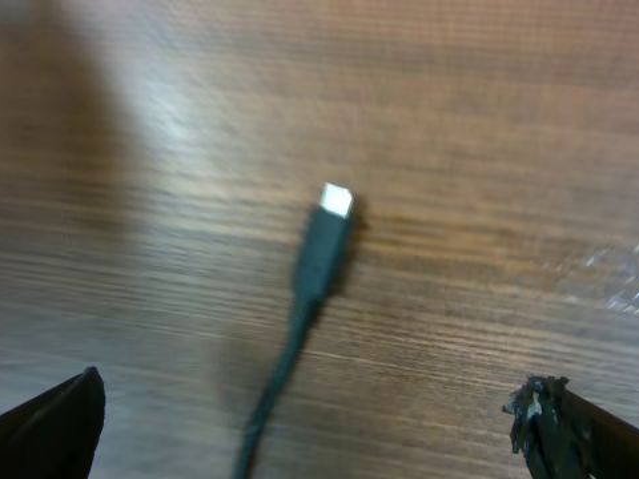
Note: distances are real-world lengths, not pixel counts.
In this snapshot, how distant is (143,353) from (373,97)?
0.11 m

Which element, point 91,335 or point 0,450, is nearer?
point 0,450

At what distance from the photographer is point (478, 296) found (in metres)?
0.13

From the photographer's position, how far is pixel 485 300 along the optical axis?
126mm

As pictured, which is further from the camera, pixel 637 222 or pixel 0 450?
pixel 637 222

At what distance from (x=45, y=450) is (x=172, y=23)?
120 mm

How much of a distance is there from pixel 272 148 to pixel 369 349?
68 mm

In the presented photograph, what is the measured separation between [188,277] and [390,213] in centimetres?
6.6

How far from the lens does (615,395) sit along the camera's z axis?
0.12 meters

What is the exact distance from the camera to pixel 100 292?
13.9 centimetres

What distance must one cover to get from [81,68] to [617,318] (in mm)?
180

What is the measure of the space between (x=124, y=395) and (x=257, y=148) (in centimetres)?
9.1

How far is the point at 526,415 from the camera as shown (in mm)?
93

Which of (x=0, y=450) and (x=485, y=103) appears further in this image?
(x=485, y=103)

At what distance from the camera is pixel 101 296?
0.14m

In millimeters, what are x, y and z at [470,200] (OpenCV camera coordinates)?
(44, -11, 126)

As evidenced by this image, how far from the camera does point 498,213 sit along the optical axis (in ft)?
0.41

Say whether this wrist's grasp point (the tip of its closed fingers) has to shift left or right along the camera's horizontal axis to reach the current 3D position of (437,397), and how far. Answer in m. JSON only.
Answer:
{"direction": "right", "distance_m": 0.037}

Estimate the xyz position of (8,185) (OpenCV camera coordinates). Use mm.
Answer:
(-104, -18, 141)

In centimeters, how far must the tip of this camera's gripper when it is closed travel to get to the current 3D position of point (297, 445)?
4.9

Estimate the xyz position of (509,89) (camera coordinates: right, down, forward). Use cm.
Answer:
(5.4, -4.3, 12.4)

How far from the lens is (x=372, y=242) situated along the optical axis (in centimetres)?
12.9

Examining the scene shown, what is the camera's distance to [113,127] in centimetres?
13.6

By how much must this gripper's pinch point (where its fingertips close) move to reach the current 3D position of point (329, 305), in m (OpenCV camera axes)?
(0.005, -0.015, 0.036)

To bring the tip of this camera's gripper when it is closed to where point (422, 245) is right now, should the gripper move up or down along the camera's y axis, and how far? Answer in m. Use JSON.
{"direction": "up", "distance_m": 0.033}
